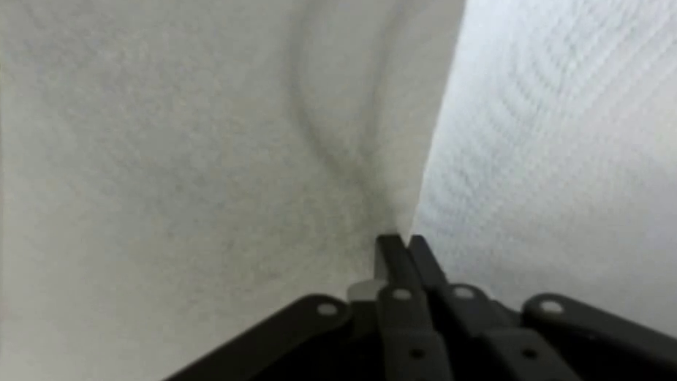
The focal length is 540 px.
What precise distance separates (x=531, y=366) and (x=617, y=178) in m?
0.13

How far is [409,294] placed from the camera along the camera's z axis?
0.13 metres

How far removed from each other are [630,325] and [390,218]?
0.09 metres

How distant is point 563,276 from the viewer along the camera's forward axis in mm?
203

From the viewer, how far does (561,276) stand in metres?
0.20

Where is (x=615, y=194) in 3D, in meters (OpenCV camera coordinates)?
(0.100, 0.002, 0.201)

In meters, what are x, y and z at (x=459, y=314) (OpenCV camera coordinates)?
(0.027, 0.028, 0.122)

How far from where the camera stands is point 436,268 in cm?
14.8

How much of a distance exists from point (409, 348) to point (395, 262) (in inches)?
1.99

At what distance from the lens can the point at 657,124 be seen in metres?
0.20

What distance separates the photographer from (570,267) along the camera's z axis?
8.00 inches

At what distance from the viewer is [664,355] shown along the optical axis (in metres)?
0.11

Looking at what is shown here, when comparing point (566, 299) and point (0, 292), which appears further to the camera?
point (0, 292)

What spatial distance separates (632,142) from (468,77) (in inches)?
2.60

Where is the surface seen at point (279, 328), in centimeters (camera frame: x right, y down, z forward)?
(-1.2, 2.9, 11.2)

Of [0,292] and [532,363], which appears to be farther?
[0,292]

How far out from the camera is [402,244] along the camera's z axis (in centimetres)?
16.2

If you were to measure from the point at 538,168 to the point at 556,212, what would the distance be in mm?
18

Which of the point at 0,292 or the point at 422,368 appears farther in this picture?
the point at 0,292

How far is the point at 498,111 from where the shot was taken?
0.19 meters

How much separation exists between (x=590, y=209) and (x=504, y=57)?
2.54 inches
